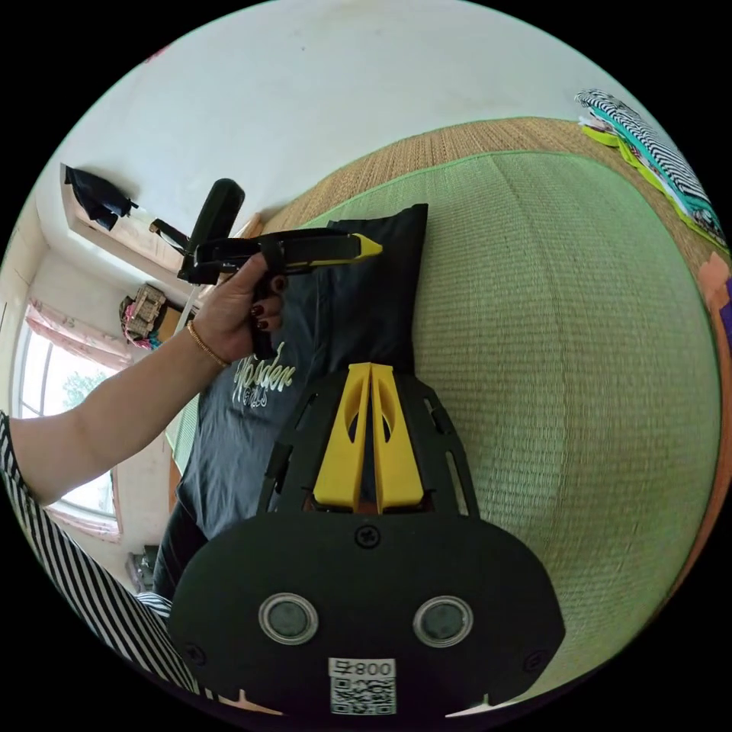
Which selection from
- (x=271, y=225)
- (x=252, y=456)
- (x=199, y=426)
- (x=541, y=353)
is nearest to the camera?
(x=541, y=353)

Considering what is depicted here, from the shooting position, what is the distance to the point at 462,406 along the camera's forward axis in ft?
0.509

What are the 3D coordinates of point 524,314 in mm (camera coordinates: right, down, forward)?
(126, -48, 144)

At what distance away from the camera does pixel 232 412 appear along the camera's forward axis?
0.347 m

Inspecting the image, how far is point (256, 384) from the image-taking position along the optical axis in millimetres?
324

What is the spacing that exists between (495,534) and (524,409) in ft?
0.378

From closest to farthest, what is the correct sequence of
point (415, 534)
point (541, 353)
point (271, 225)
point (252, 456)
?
point (415, 534) < point (541, 353) < point (252, 456) < point (271, 225)

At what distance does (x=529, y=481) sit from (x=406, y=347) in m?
0.147

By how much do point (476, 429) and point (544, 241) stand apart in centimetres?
19.4

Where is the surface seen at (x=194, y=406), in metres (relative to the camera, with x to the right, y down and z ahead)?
(-0.554, 0.105, 0.539)

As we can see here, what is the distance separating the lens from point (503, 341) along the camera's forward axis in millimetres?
150

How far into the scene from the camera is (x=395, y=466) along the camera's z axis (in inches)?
2.73

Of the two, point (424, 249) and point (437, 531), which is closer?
point (437, 531)

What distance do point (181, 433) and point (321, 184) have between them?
986mm

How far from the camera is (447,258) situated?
0.201 meters

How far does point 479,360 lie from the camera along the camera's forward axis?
0.158 metres

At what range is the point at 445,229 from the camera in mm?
214

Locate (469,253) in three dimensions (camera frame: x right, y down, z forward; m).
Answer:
(0.102, -0.124, 0.188)

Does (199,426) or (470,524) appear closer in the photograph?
(470,524)

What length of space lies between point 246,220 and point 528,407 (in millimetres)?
1187

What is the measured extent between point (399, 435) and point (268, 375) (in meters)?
0.282

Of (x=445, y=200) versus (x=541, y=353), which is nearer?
(x=541, y=353)

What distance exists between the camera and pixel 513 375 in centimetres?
13.9
